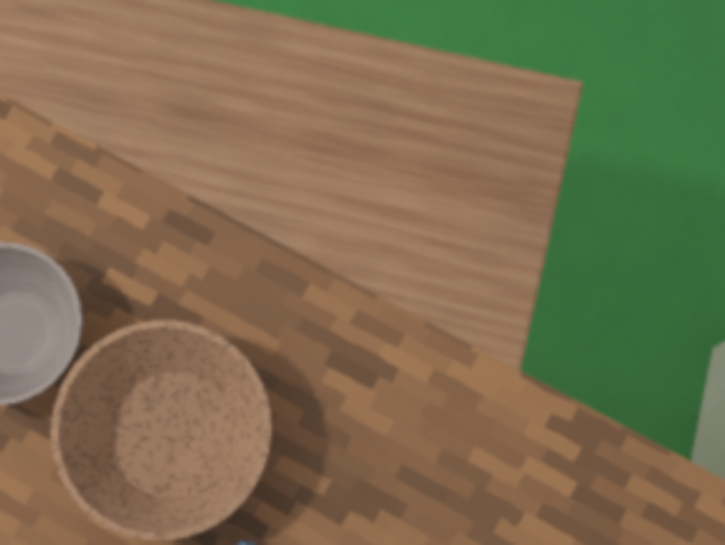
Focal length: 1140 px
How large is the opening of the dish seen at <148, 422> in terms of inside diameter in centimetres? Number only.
12
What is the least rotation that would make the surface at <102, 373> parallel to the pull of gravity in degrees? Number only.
28
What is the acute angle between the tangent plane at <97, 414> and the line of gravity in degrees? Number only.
32
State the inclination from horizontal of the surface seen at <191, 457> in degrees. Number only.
0
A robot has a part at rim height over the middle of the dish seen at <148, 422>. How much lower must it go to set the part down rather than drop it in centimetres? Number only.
4
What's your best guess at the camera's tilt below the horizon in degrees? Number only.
77
